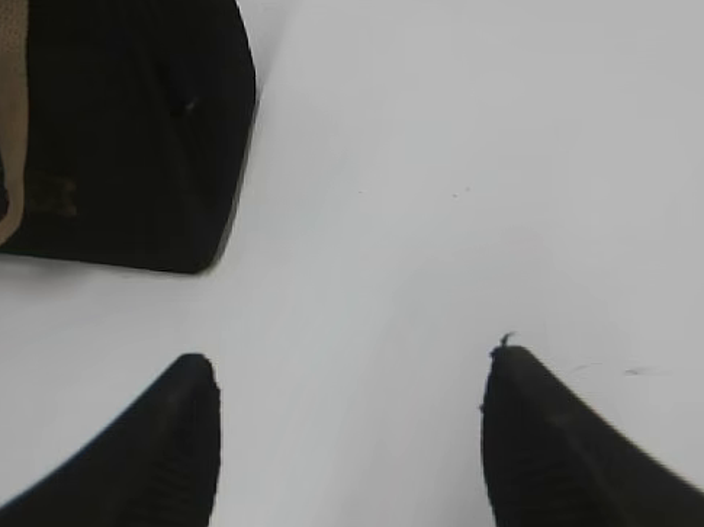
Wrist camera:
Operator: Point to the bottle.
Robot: Bottle not visible.
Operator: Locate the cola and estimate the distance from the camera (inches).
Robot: Not in frame.
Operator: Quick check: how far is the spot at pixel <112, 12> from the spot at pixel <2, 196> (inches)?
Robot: 5.2 inches.
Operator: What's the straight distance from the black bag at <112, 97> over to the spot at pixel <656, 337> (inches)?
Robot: 13.4 inches.
